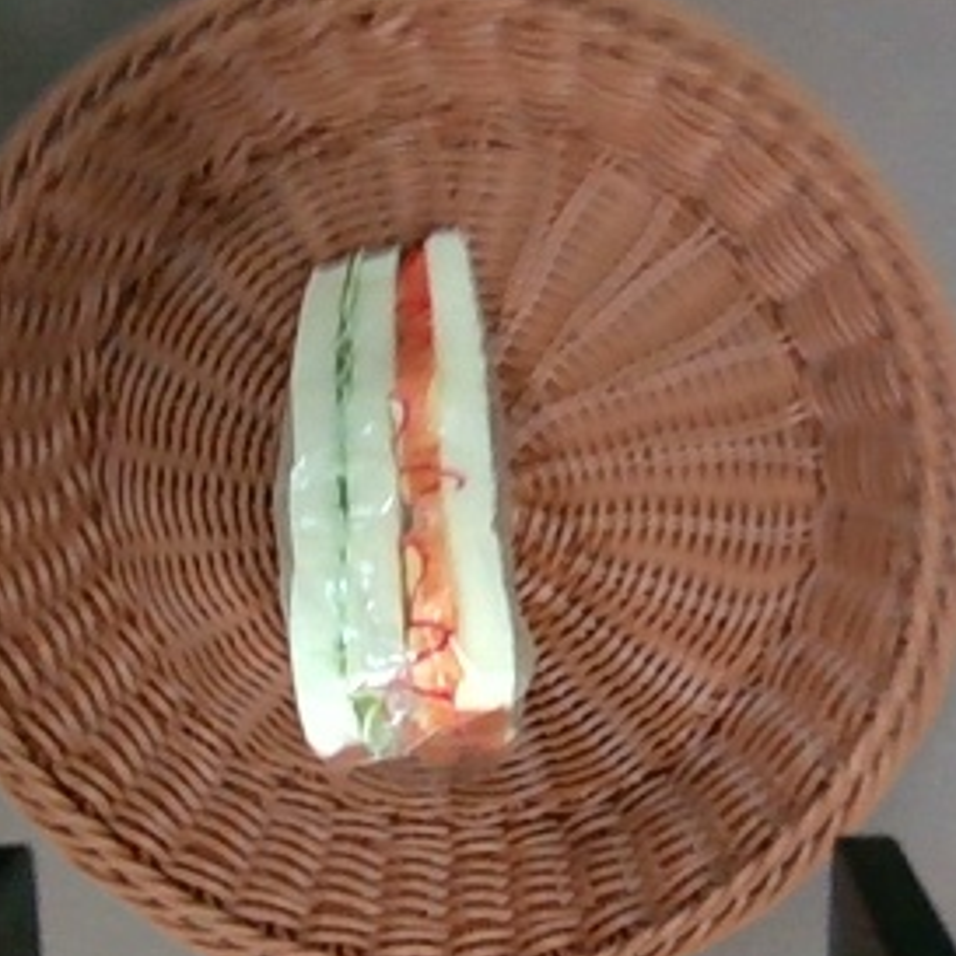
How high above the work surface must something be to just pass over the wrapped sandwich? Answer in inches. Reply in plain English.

Measured up from the work surface, the highest point of the wrapped sandwich is at 5.1 inches.

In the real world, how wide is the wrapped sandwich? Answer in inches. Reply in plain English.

To fit around the wrapped sandwich, the fingers should spread 2.1 inches.

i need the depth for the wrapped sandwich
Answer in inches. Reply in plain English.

In camera coordinates, the wrapped sandwich has a depth of 11.9 inches.

